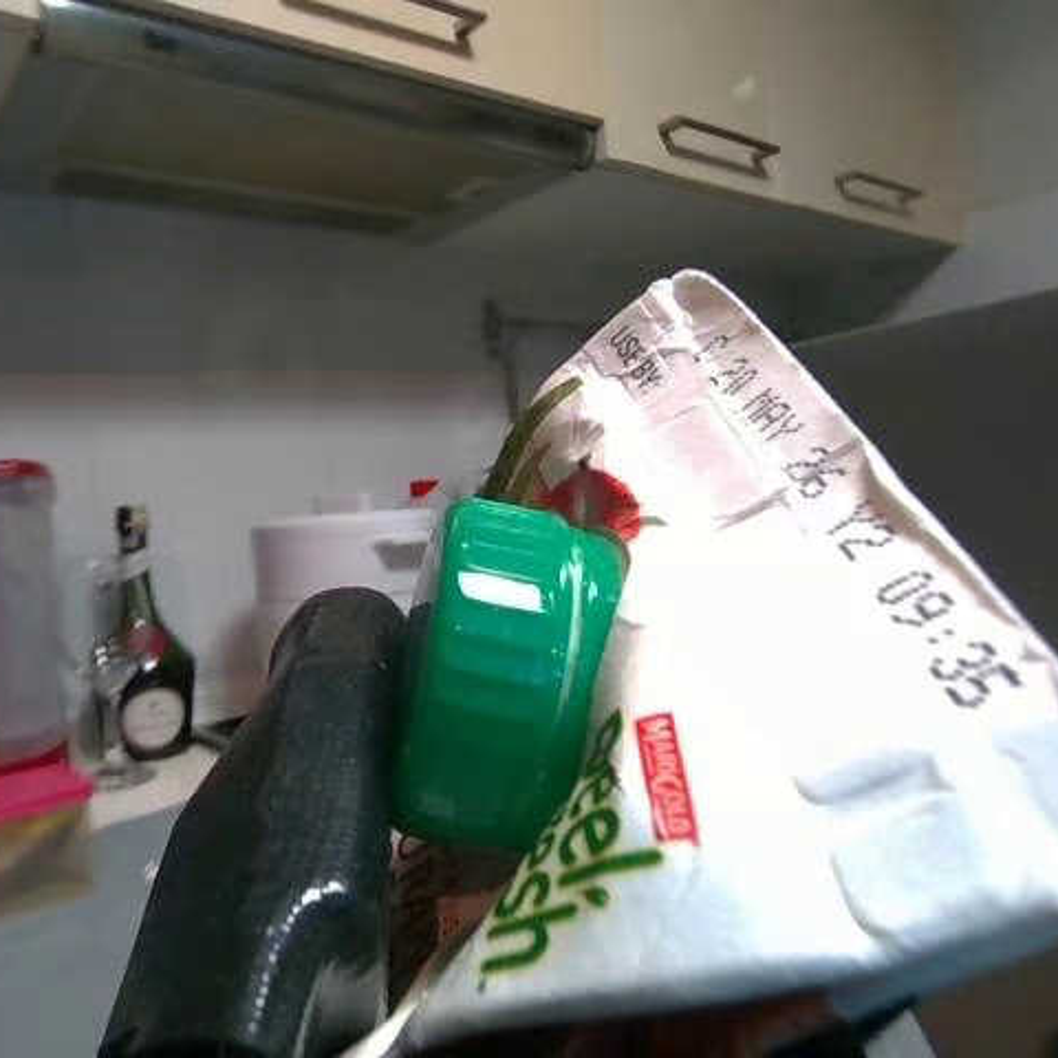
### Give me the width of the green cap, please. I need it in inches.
0.6 inches

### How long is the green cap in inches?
1.1 inches

